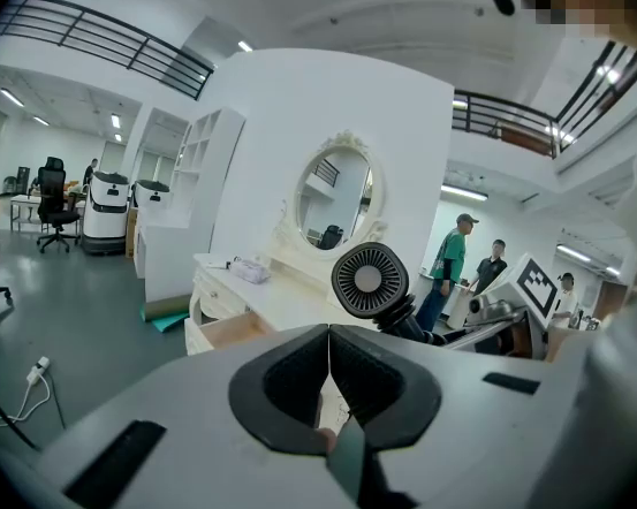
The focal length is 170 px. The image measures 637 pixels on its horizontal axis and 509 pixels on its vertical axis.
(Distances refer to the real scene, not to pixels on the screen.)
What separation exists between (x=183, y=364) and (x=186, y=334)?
1.778ft

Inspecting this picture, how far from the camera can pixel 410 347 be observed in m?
0.076

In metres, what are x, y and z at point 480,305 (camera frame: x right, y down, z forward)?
(0.200, 0.067, 0.164)

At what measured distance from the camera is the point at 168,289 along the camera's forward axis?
1297mm

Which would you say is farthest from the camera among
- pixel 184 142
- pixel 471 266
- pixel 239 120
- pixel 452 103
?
pixel 471 266

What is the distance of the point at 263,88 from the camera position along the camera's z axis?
1.258m

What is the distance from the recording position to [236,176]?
1.358 m

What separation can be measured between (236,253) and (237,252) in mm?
19

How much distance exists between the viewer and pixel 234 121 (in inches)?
50.25

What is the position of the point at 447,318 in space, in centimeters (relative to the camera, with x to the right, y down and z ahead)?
(225.6, 116.3, 256.3)

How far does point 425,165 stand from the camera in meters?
0.660

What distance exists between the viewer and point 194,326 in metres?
0.418

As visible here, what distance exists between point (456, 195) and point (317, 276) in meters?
3.083

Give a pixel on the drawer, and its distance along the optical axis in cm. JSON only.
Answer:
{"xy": [228, 329], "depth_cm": 54.4}

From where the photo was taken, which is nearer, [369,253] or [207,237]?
[369,253]

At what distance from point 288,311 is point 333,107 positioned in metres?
1.166

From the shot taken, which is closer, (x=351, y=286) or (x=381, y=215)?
(x=351, y=286)

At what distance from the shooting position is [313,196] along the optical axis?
0.979 metres
